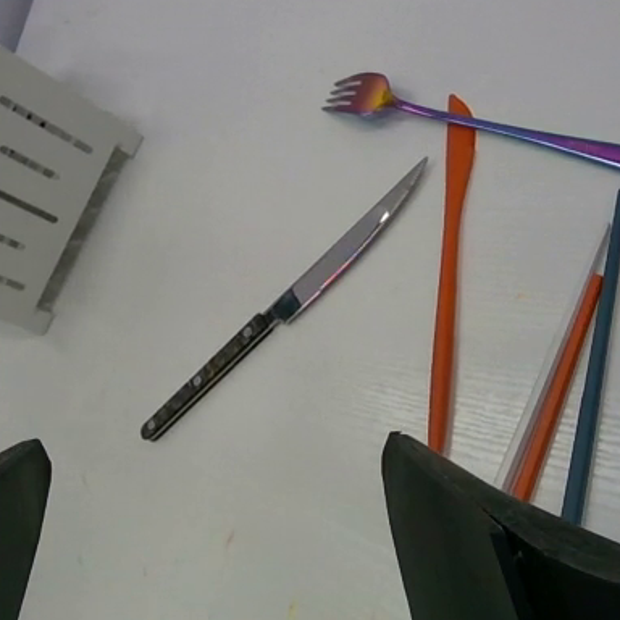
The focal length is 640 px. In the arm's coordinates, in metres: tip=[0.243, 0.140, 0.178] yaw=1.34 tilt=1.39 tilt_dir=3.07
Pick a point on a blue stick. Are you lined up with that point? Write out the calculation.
Blue stick: at (598, 365)
Spot straight below the gripper: (491, 539)
Error right in the picture ≈ 0.055 m
Error up in the picture ≈ 0.055 m
Picture right, in the arm's axes = (cos(yaw), sin(yaw)) = (cos(1.34), sin(1.34)) = (0.229, 0.973)
Picture up, in the arm's axes = (-sin(yaw), cos(yaw)) = (-0.973, 0.229)
Move = error right × picture right + error up × picture up = 0.055 × (0.229, 0.973) + 0.055 × (-0.973, 0.229) = (-0.041, 0.066) m
Target = tip + move = (0.243, 0.140) + (-0.041, 0.066) = (0.202, 0.206) m
Distance to move = √((-0.041)² + 0.066²) = 0.078 m
Lined up (within 0.02 m)? 0.078 ≥ 0.02, so no
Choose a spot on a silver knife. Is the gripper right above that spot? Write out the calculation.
Silver knife: at (284, 304)
Spot straight below the gripper: (491, 539)
Error right in the picture ≈ -0.086 m
Error up in the picture ≈ 0.140 m
Picture right, in the arm's axes = (cos(yaw), sin(yaw)) = (cos(1.34), sin(1.34)) = (0.229, 0.973)
Picture up, in the arm's axes = (-sin(yaw), cos(yaw)) = (-0.973, 0.229)
Move = error right × picture right + error up × picture up = -0.086 × (0.229, 0.973) + 0.140 × (-0.973, 0.229) = (-0.156, -0.052) m
Target = tip + move = (0.243, 0.140) + (-0.156, -0.052) = (0.087, 0.088) m
Distance to move = √((-0.156)² + (-0.052)²) = 0.164 m
Lined up (within 0.02 m)? 0.164 ≥ 0.02, so no
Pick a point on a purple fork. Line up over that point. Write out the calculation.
Purple fork: at (507, 125)
Spot straight below the gripper: (491, 539)
Error right in the picture ≈ 0.049 m
Error up in the picture ≈ 0.178 m
Picture right, in the arm's axes = (cos(yaw), sin(yaw)) = (cos(1.34), sin(1.34)) = (0.229, 0.973)
Picture up, in the arm's axes = (-sin(yaw), cos(yaw)) = (-0.973, 0.229)
Move = error right × picture right + error up × picture up = 0.049 × (0.229, 0.973) + 0.178 × (-0.973, 0.229) = (-0.162, 0.088) m
Target = tip + move = (0.243, 0.140) + (-0.162, 0.088) = (0.081, 0.228) m
Distance to move = √((-0.162)² + 0.088²) = 0.184 m
Lined up already (within 0.02 m)? 0.184 ≥ 0.02, so no
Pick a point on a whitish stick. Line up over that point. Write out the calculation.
Whitish stick: at (536, 399)
Spot straight below the gripper: (491, 539)
Error right in the picture ≈ 0.029 m
Error up in the picture ≈ 0.050 m
Picture right, in the arm's axes = (cos(yaw), sin(yaw)) = (cos(1.34), sin(1.34)) = (0.229, 0.973)
Picture up, in the arm's axes = (-sin(yaw), cos(yaw)) = (-0.973, 0.229)
Move = error right × picture right + error up × picture up = 0.029 × (0.229, 0.973) + 0.050 × (-0.973, 0.229) = (-0.042, 0.040) m
Target = tip + move = (0.243, 0.140) + (-0.042, 0.040) = (0.201, 0.180) m
Distance to move = √((-0.042)² + 0.040²) = 0.058 m
Lined up already (within 0.02 m)? 0.058 ≥ 0.02, so no
